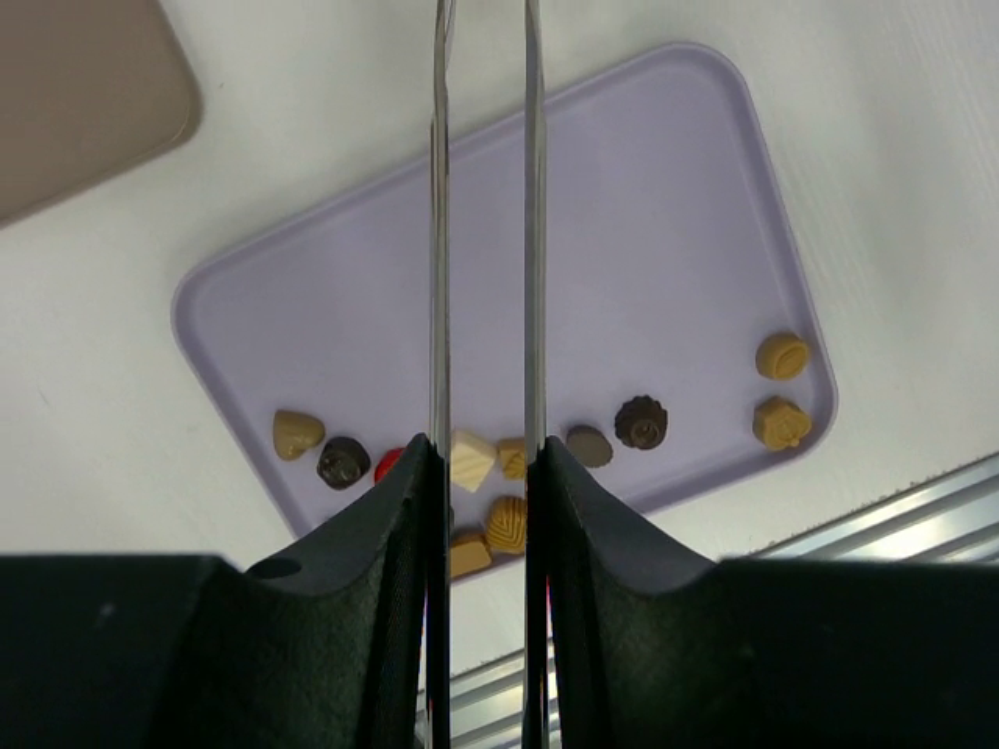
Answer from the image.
<question>Gripper needs to go left or right to reach the lilac tray near 675,272? Return JSON.</question>
<answer>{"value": "right"}</answer>
<question>Should the hand be moved left or right to match up with the chocolate near 345,461? Return JSON.</question>
<answer>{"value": "left"}</answer>
<question>What distance along the pointing axis separates the jaws from the lilac tray near 675,272, in inches? Return JSON.</question>
<answer>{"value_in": 6}</answer>
<question>i need the depth for the chocolate near 345,461
(Unit: inches) Return JSON.</question>
<answer>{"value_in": 13}</answer>
